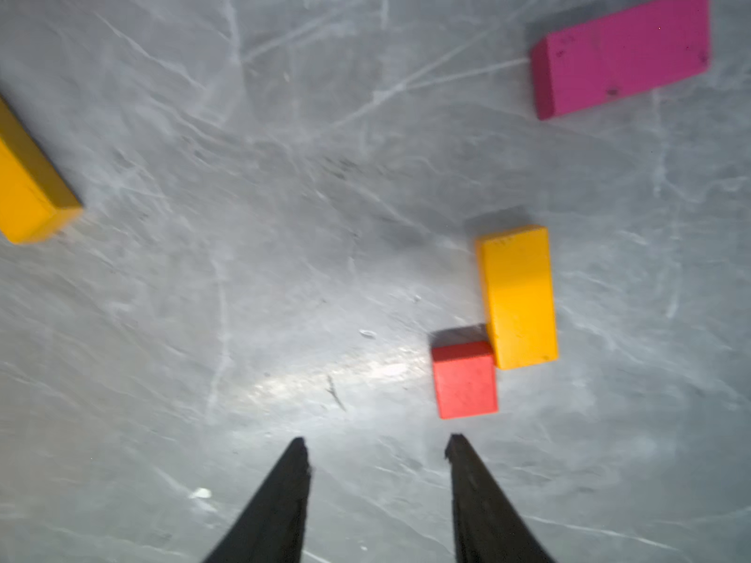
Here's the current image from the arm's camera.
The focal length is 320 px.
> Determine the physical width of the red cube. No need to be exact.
30 mm
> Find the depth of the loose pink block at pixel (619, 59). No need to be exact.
124 mm
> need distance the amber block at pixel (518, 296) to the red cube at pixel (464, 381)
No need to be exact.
47 mm
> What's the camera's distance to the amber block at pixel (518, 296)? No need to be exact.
145 mm
